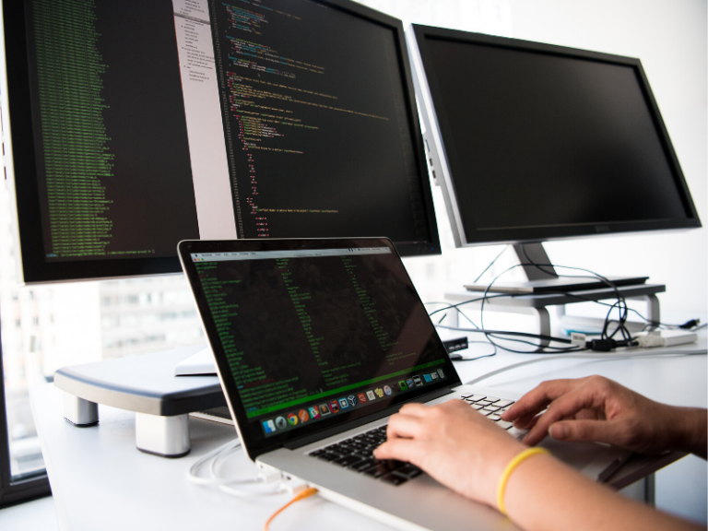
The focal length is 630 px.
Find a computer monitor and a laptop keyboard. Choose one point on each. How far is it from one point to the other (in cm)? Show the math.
Computer monitor: pixel (544, 141), depth ≈ 120.5 cm
Laptop keyboard: pixel (375, 437), depth ≈ 65.4 cm
Difference in the image plane ≈ 53.5 cm
Depth difference = 120.5 − 65.4 = 55.1 cm
Distance = √(difference in the image plane² + depth difference²) = √(53.5² + 55.1²) = 76.8 cm
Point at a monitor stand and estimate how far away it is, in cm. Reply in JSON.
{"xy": [549, 277], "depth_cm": 128.8}
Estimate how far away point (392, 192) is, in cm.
101.4
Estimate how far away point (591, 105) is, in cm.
129.8
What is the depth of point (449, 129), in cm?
110.7
